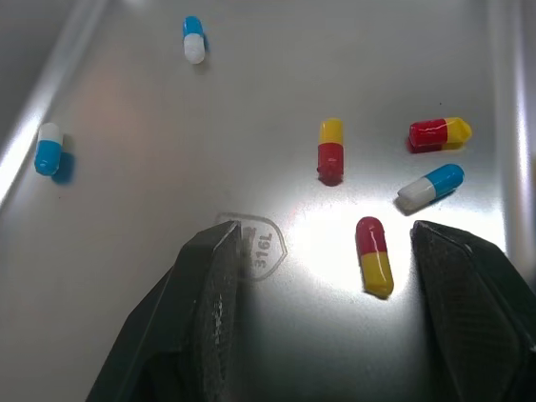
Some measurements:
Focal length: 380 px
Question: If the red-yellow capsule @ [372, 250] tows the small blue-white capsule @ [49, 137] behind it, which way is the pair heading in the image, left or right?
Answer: right

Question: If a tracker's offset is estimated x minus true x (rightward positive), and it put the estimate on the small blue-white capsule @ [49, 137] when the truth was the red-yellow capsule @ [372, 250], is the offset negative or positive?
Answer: negative

